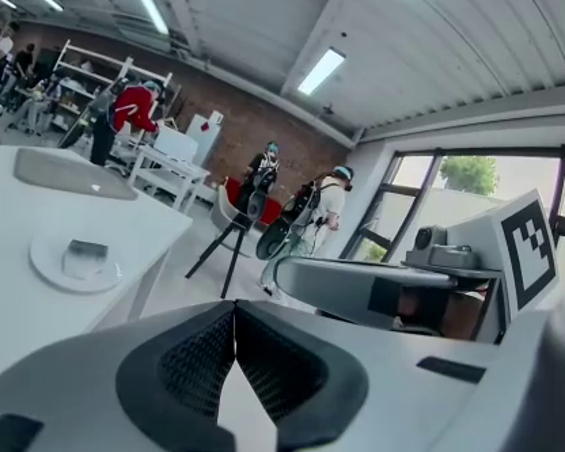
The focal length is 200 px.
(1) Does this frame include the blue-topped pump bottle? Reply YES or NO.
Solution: NO
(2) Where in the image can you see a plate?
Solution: x=60, y=272
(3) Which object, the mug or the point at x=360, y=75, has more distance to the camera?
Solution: I can't see the mug here.
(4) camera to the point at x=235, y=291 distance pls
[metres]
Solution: 1.87 m
